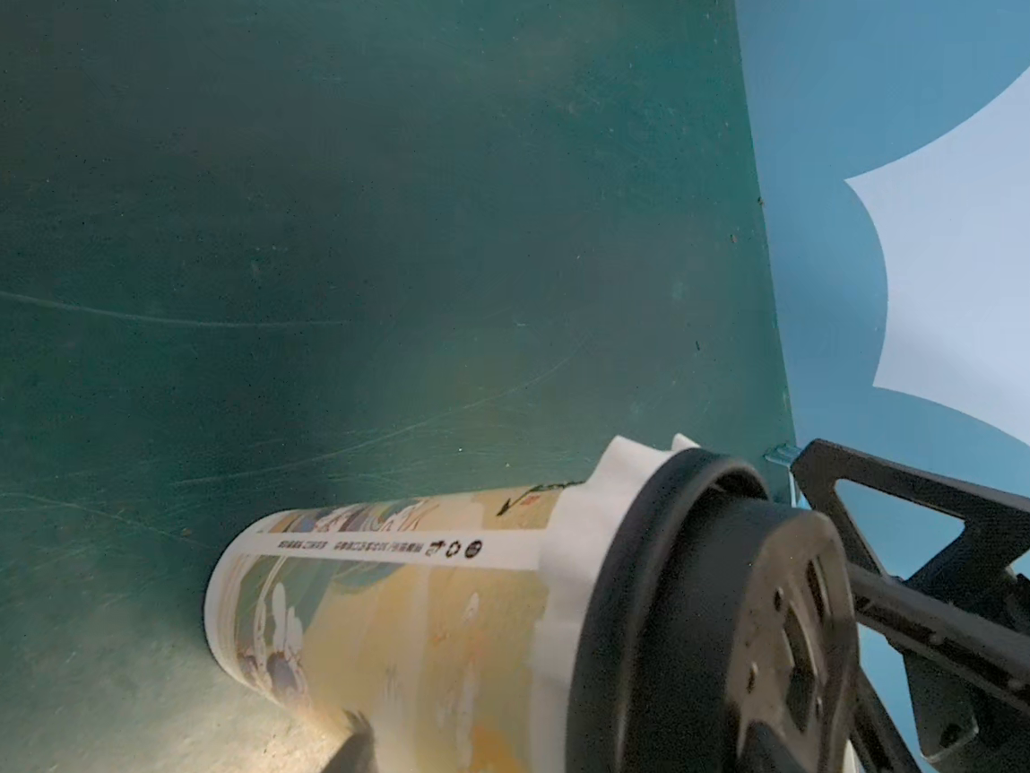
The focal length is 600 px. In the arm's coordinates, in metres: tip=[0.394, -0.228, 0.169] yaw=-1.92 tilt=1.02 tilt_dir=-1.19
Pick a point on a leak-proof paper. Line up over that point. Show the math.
Leak-proof paper: pixel (581, 558)
Spot straight below the gripper: (563, 720)
Offset right in the image ≈ 0.004 m
Offset up in the image ≈ 0.023 m
Image right, in the arm's axes = (cos(yaw), sin(yaw)) = (cos(-1.92), sin(-1.92)) = (-0.342, -0.940)
Image up, in the arm's axes = (-sin(yaw), cos(yaw)) = (0.940, -0.342)
Move = offset right × image right + offset up × image up = 0.004 × (-0.342, -0.940) + 0.023 × (0.940, -0.342) = (0.020, -0.012) m
Target = tip + move = (0.394, -0.228) + (0.020, -0.012) = (0.414, -0.240) m
Distance to move = √(0.020² + (-0.012)²) = 0.023 m
Lined up already (within 0.02 m)? 0.023 ≥ 0.02, so no
